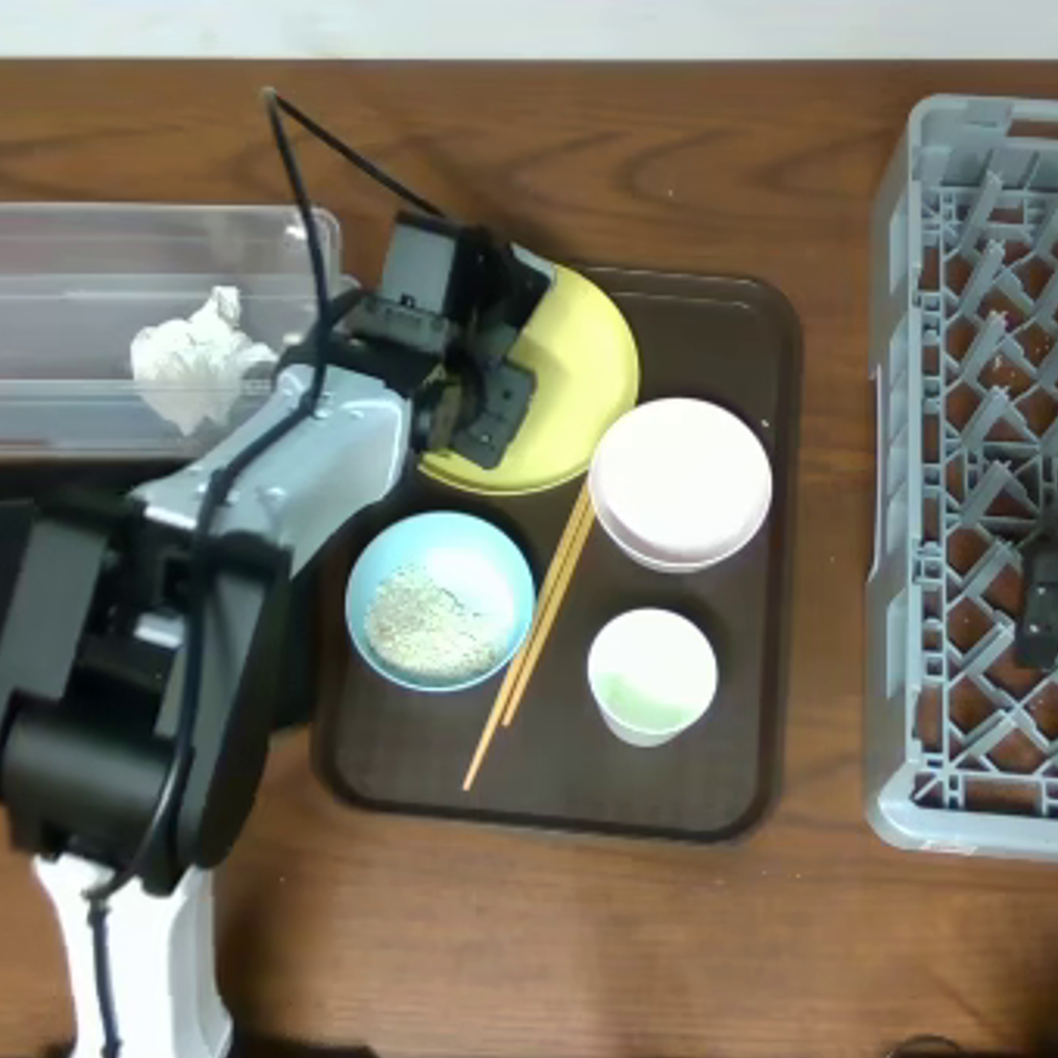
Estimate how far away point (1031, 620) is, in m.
0.69
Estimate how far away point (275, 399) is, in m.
0.65
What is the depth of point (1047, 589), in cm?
68.2
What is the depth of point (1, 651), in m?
0.52
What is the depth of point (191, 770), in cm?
50.6
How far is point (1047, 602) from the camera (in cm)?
68.4
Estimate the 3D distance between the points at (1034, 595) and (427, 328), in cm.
33.3
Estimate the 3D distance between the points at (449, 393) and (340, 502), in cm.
10.7
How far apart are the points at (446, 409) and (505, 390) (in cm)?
14.7
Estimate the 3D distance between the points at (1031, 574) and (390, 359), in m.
0.33
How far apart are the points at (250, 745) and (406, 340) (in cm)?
28.2
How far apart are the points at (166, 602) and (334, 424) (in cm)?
13.0
